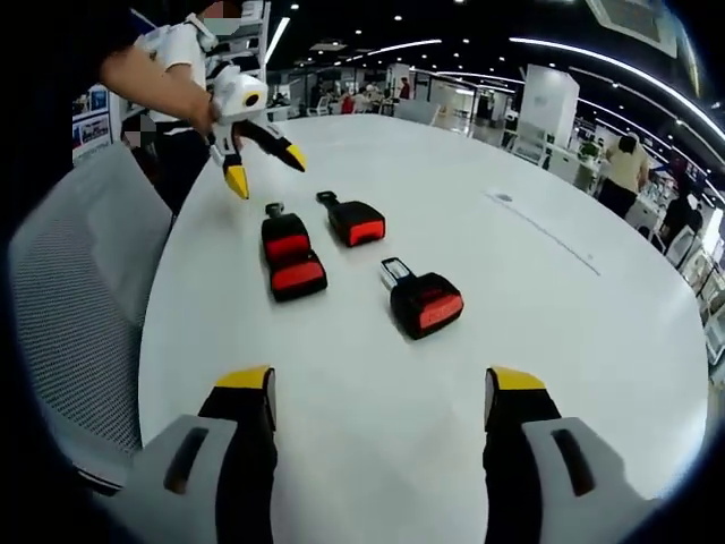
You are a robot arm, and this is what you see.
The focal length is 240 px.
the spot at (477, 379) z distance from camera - 0.16 m
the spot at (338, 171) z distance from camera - 0.49 m
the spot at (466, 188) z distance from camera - 0.47 m
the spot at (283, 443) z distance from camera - 0.12 m
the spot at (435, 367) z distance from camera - 0.17 m
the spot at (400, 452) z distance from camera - 0.12 m
